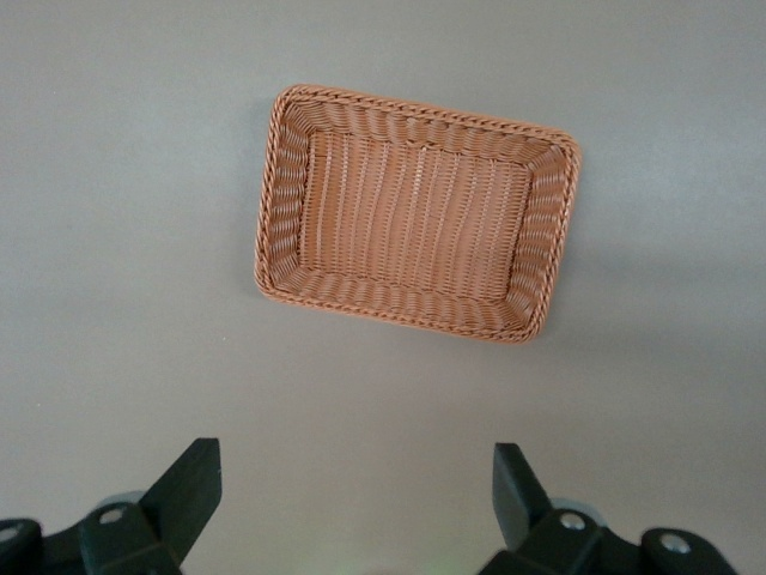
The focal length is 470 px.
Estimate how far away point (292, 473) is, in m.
0.66
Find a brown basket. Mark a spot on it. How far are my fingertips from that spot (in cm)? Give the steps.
Where the fingertips would meet: pixel (357, 468), depth: about 16.4 cm
Brown basket: pixel (411, 215), depth: about 58.0 cm
Forward = object depth - fingertip depth = 58.0 - 16.4 = 41.6 cm
Right of the fingertips: about 4.1 cm
Down from the fingertips: about -15.9 cm
Straight-line distance = sqrt(forward^2 + right^2 + down^2) = sqrt(41.6^2 + 4.1^2 + (-15.9)^2) = 44.7 cm
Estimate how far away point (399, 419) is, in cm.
63.9
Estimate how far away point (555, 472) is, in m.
0.64
